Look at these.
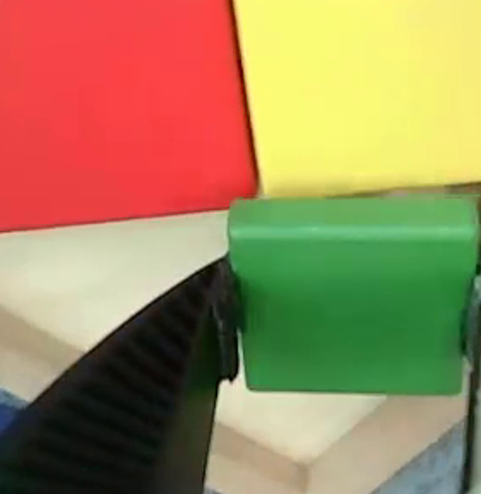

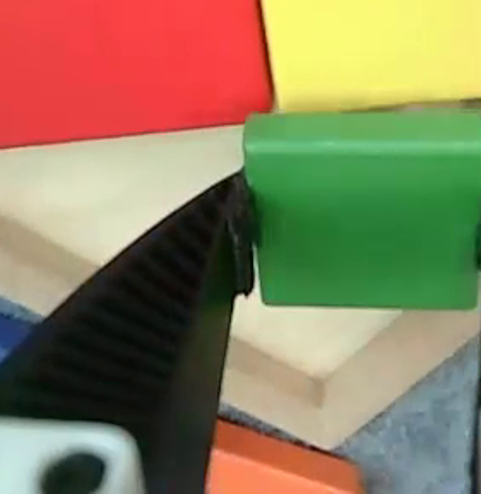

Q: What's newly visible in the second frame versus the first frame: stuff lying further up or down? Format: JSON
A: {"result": "down"}
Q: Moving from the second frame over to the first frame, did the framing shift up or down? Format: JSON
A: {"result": "up"}
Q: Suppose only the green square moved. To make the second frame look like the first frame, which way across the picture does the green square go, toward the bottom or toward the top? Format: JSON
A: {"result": "toward the bottom"}
